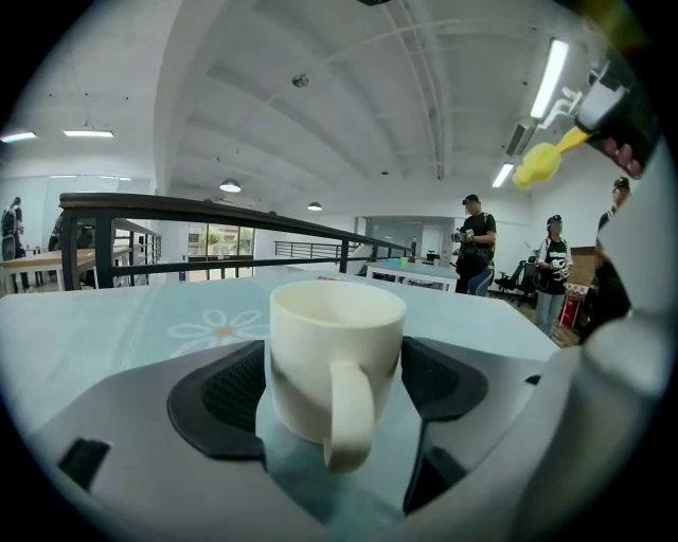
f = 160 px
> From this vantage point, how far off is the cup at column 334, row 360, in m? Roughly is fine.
Approximately 0.06 m
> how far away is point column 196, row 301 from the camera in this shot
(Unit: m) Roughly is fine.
Approximately 0.25 m
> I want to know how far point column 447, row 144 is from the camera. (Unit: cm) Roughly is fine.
Approximately 257 cm
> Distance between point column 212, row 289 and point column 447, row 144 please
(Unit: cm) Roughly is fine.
Approximately 444 cm
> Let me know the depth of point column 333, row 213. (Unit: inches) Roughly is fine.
Approximately 248 in
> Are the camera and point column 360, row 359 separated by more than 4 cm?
Yes
